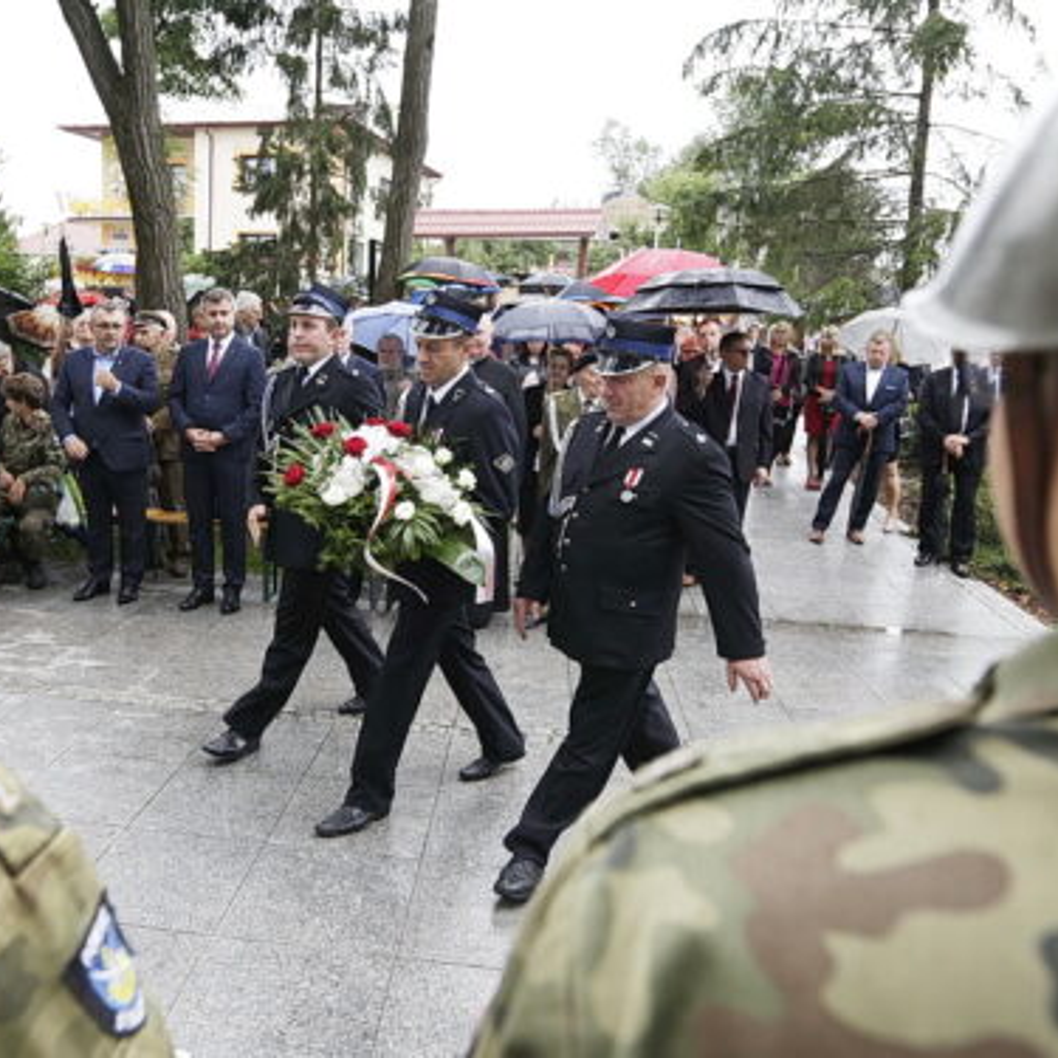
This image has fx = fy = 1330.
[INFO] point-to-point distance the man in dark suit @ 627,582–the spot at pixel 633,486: 0.27 m
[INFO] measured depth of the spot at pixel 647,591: 3.70 m
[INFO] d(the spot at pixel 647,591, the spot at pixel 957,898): 2.30 m
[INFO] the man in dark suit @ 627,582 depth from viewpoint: 3.71 m
